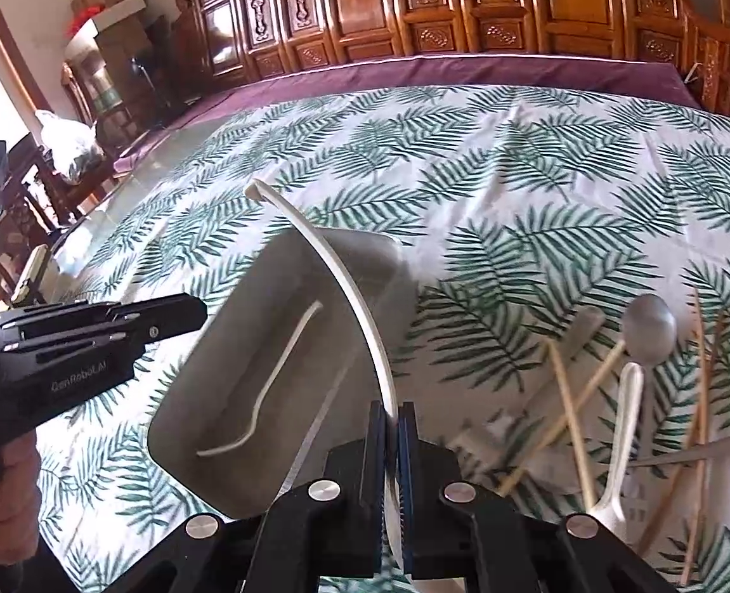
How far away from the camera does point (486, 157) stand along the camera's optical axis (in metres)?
0.40

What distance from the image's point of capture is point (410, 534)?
0.223 ft

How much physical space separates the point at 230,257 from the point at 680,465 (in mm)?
443

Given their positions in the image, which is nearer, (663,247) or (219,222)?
(663,247)

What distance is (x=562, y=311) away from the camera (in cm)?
25.4

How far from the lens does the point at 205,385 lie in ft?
0.88

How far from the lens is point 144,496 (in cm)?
25.1

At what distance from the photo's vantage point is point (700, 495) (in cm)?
14.2

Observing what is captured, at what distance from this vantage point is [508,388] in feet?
0.76

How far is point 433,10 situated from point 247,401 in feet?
4.09

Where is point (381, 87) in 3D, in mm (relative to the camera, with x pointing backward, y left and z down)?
(-938, -36, -560)

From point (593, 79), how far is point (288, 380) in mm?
954

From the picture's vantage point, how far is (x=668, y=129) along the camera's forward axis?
0.36 m

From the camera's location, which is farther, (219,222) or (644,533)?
(219,222)

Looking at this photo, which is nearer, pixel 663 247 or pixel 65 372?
pixel 65 372

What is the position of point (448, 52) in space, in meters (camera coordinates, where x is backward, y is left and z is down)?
(-1.046, -0.250, -0.777)

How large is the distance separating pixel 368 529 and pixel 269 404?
0.22m

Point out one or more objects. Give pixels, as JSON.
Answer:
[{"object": "white ladle", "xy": [359, 322]}]
